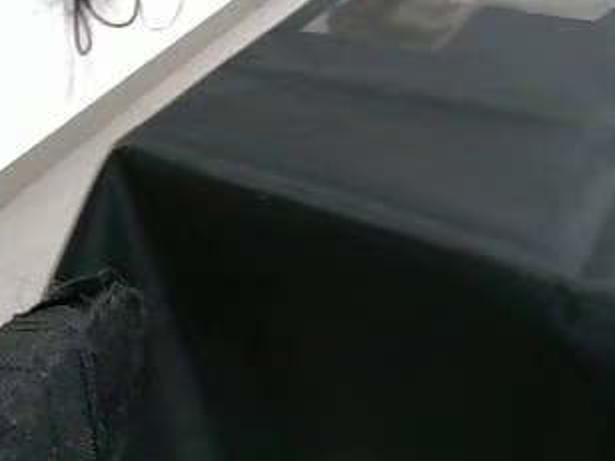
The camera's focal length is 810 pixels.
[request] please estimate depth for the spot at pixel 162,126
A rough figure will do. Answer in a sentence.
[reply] From where the picture was taken, the spot at pixel 162,126 is about 247 millimetres away.
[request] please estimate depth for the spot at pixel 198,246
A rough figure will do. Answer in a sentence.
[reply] From where the picture was taken, the spot at pixel 198,246 is about 235 millimetres away.
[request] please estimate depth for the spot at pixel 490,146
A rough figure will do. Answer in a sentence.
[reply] From where the picture was taken, the spot at pixel 490,146 is about 216 millimetres away.
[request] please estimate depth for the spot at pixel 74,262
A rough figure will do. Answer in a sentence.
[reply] From where the picture was taken, the spot at pixel 74,262 is about 242 millimetres away.
